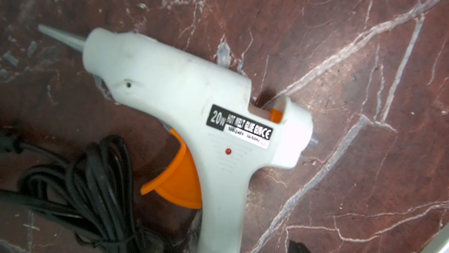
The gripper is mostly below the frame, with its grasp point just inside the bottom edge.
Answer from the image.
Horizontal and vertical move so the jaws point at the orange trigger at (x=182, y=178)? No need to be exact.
2 cm to the left, 2 cm up
